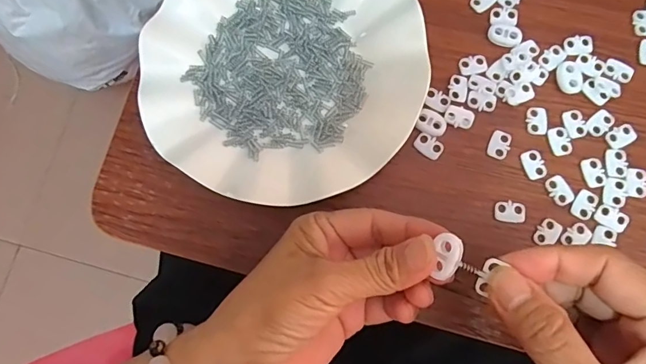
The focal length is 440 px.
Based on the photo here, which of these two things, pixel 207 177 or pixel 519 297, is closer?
pixel 519 297

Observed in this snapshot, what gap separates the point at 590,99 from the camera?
297 mm

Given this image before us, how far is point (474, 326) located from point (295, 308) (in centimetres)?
13.3

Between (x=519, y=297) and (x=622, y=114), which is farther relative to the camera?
(x=622, y=114)

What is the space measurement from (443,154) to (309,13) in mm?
135

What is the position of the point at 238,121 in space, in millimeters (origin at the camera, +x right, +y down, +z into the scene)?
(-57, -41, 295)

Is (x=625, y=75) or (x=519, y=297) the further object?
(x=625, y=75)

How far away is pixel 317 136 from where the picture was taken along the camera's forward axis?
0.291 metres

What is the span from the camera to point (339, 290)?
214 mm

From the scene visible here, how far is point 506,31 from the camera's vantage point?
30.3 cm

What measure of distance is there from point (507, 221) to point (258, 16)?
21.8 cm

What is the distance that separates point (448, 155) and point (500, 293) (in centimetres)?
11.6

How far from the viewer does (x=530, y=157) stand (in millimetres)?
292

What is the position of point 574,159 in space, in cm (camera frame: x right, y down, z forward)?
(16.5, -1.5, 29.2)

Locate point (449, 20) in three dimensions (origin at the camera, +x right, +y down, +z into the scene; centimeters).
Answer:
(9.0, -11.5, 30.9)

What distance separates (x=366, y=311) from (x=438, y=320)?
0.058 m

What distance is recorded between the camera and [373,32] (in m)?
0.299

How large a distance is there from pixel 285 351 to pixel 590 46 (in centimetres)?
27.9

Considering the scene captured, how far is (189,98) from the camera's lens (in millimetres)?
293

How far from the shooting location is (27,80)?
86.2cm

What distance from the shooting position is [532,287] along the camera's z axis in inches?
7.78
